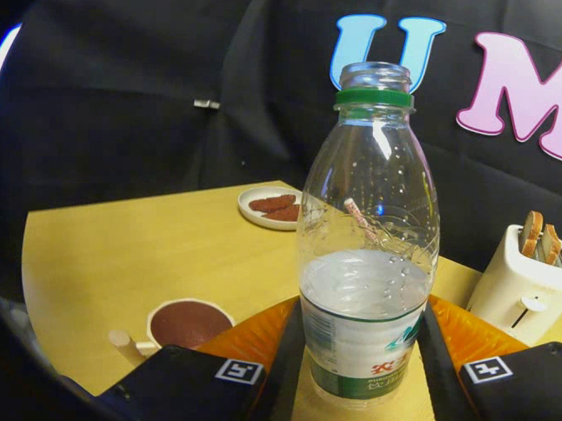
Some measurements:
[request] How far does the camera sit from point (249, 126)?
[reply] The depth is 95.9cm.
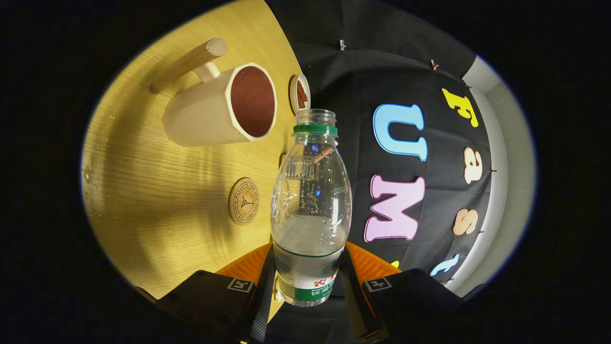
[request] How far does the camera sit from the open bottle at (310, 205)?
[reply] The depth is 9.4cm.
